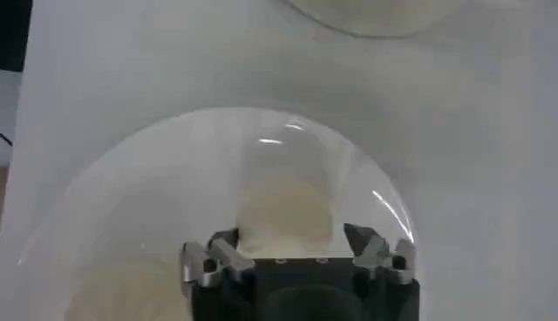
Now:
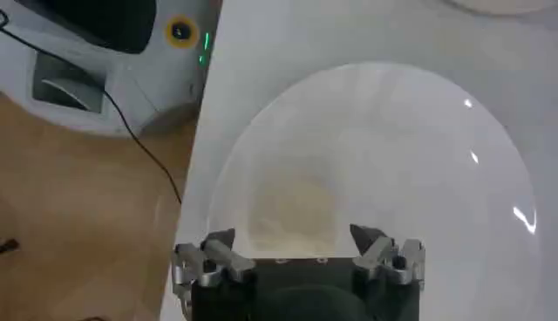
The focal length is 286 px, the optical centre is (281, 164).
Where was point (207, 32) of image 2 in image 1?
hidden
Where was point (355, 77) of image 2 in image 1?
[202, 124]
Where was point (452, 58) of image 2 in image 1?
[330, 87]
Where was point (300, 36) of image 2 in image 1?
[139, 74]
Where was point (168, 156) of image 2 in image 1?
hidden
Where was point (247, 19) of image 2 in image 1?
[64, 57]
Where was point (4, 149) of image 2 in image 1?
out of view
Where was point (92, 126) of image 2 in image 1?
out of view
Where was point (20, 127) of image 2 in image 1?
out of view
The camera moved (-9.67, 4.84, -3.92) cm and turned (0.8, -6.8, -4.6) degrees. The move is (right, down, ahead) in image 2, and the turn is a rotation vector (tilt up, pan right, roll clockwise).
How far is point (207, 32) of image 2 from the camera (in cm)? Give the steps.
In image 1: hidden, so can't triangulate
Depth ≈ 76.8 cm
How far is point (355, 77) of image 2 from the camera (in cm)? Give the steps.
In image 1: (202, 124)
Lens distortion: small
Without the rotation = (202, 124) rotated by (-0.8, 6.8, 4.6) degrees = (241, 124)
Disparity in x = 241 − 355 = -114 px
Pixels from centre = 241 − 281 = -40 px
Depth = (focal length × move right − pixels from centre × move ahead) / disparity = (286 × (-9.67) − (-40) × (-3.92)) / (-114) = (-2765.62 − 156.8) / (-114) = -2922.42 / (-114) = 25.6 cm
